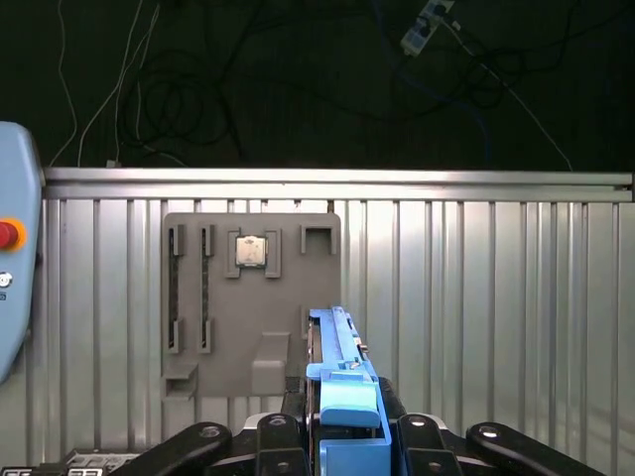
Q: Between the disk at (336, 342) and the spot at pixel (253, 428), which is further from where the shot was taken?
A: the disk at (336, 342)
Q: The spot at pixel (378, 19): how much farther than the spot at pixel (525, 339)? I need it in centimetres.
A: 82.5 centimetres
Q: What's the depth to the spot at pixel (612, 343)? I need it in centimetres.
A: 49.1 centimetres
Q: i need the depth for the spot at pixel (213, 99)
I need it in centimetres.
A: 130.1 centimetres
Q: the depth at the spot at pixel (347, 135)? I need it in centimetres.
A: 131.7 centimetres
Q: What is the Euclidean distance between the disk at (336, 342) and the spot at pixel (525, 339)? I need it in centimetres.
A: 40.3 centimetres
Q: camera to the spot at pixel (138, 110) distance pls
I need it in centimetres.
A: 129.6 centimetres
